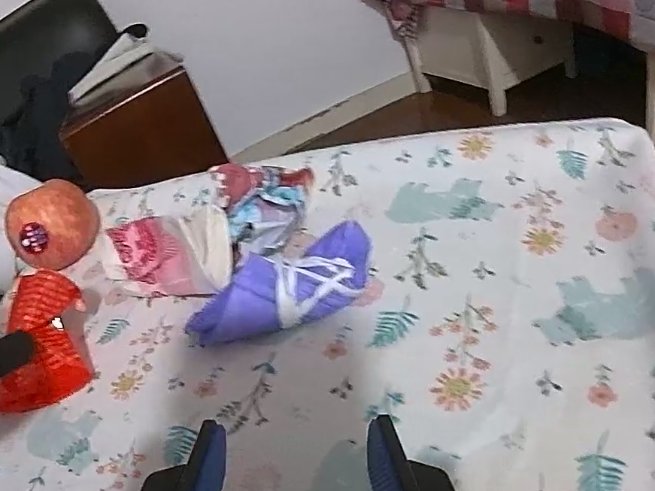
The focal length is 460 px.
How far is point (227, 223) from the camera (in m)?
0.260
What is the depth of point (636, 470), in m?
0.122
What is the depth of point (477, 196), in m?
0.245
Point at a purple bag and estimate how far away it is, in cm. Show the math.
Location: (286, 283)
Endpoints: (185, 325), (369, 256)
Apparent span = sqrt((369 - 185)^2 + (325 - 256)^2) = 197 px
True span: about 9.7 cm
Distance from the camera = focal length * true span / apparent span = 460 * 9.7 / 197 = 22.6 cm
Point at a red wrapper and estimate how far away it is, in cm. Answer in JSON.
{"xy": [42, 350], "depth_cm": 23.8}
